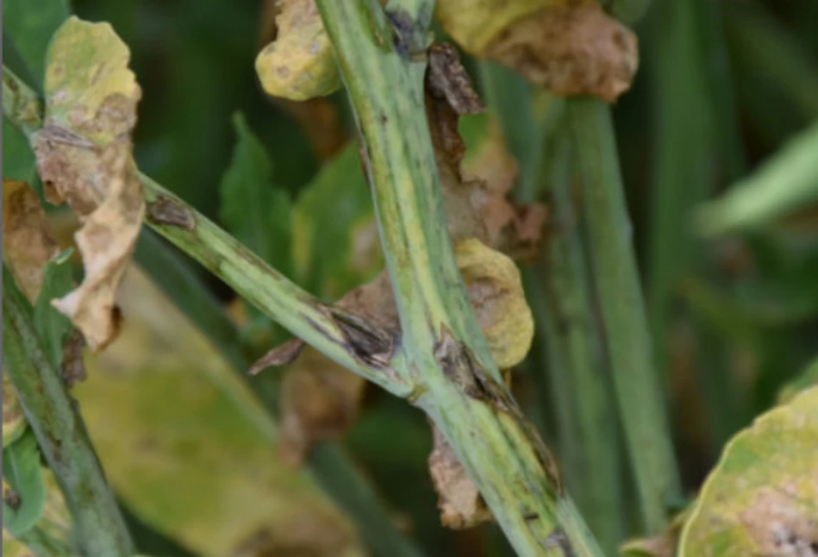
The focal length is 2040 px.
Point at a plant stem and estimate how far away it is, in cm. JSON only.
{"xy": [563, 310], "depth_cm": 46.2}
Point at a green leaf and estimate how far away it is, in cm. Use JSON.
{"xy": [256, 201], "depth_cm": 44.4}
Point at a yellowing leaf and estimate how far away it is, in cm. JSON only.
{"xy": [92, 165], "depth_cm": 32.2}
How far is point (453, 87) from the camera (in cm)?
34.2
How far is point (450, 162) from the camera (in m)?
0.352
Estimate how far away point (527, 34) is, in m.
0.388
